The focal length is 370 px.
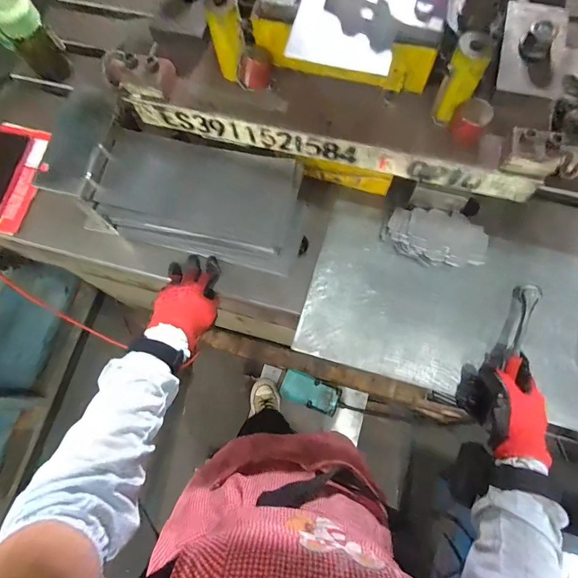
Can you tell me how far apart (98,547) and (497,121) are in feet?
2.15

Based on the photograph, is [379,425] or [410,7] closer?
[410,7]

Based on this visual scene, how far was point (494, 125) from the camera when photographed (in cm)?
51.2

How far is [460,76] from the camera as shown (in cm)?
43.6

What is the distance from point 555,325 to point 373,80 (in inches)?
17.57

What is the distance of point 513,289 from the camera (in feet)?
1.81

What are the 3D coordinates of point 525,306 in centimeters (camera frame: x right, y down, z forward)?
(34.4, 2.6, 53.0)

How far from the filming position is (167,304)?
1.623ft

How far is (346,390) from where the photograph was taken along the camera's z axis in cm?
134.6

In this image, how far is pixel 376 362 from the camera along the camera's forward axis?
1.804 ft

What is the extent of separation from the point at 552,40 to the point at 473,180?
7.79 inches

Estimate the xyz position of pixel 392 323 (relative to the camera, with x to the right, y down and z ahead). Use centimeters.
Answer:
(15.9, 5.4, 56.1)

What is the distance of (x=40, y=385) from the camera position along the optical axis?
144.6 cm

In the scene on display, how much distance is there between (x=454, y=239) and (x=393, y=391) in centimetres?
86.7

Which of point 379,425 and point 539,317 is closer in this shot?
point 539,317

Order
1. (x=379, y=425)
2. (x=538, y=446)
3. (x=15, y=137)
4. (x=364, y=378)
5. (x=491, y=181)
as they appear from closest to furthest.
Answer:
(x=538, y=446)
(x=491, y=181)
(x=15, y=137)
(x=364, y=378)
(x=379, y=425)

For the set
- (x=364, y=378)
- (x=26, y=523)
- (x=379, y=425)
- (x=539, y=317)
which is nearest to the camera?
(x=26, y=523)

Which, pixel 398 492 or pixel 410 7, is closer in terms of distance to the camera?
pixel 410 7

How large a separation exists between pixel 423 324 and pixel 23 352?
1.41 meters

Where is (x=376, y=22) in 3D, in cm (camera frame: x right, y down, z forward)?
(10.4, -31.5, 44.9)

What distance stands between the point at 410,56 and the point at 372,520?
57.1 cm

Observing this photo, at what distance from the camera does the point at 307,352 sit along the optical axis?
0.55 meters

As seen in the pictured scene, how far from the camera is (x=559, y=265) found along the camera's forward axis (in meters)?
0.56
